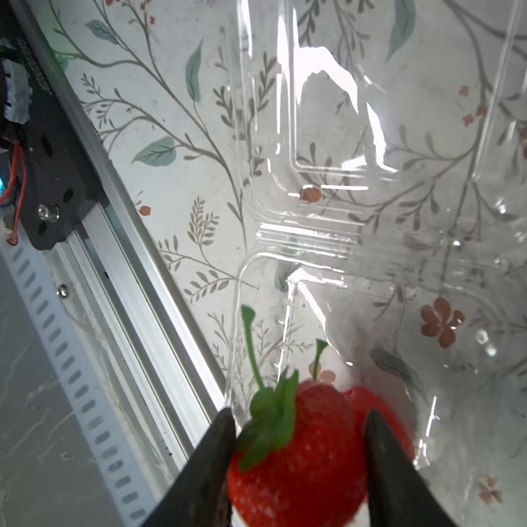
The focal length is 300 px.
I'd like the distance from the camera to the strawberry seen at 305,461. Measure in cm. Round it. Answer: 8
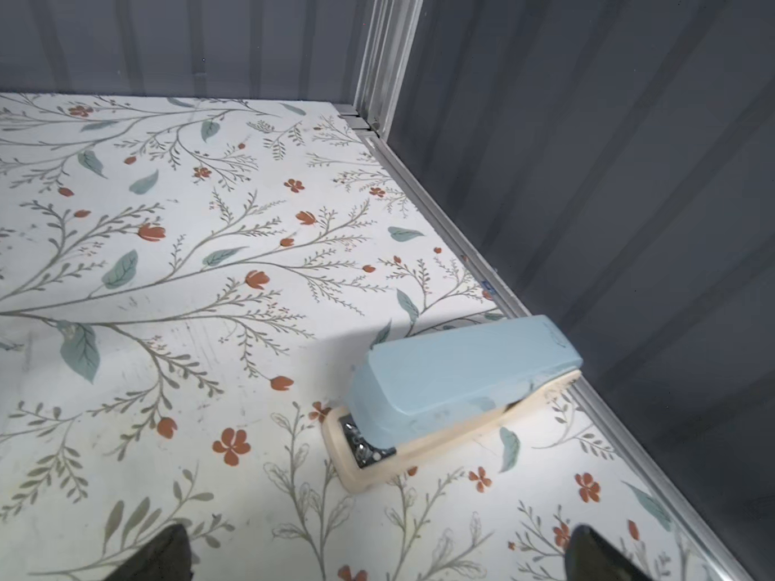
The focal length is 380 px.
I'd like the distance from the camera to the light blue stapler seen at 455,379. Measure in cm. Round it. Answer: 17
